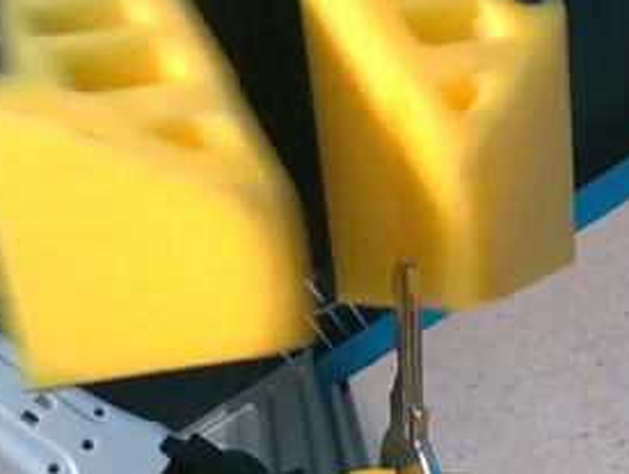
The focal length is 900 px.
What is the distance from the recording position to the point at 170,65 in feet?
0.31

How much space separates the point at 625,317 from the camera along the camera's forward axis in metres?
0.59

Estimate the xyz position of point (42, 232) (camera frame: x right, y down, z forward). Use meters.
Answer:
(-0.026, -0.001, 0.088)

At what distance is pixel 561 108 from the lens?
0.10 meters

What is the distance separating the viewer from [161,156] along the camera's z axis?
80 mm

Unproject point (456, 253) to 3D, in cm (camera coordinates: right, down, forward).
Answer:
(1.3, 0.1, 8.2)

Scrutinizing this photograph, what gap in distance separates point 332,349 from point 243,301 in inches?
28.94

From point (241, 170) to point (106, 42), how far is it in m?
0.03

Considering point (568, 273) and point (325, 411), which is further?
point (325, 411)

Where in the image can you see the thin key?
(408,365)

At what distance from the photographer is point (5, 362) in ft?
1.49

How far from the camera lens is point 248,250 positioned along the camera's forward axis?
0.08 meters

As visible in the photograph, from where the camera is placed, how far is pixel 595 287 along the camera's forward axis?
634mm

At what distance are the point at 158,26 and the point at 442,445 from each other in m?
0.53

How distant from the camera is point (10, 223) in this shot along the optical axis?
8.9cm

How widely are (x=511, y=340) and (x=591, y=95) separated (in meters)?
0.24

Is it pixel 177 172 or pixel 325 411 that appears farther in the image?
pixel 325 411

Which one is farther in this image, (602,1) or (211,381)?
(211,381)
